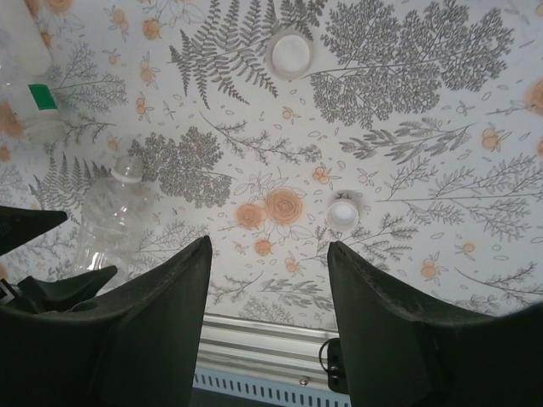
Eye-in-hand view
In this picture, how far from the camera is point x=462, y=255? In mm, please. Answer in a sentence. Point x=462, y=255 appears at a camera distance of 312 mm.
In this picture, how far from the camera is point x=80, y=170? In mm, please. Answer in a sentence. Point x=80, y=170 appears at a camera distance of 417 mm.
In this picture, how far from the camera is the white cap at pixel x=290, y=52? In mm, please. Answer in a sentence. The white cap at pixel x=290, y=52 appears at a camera distance of 299 mm.
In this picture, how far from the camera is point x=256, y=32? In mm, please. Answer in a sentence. Point x=256, y=32 appears at a camera distance of 303 mm.
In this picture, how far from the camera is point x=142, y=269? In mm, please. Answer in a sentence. Point x=142, y=269 appears at a camera distance of 440 mm.
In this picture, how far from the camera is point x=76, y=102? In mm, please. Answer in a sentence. Point x=76, y=102 appears at a camera distance of 386 mm.
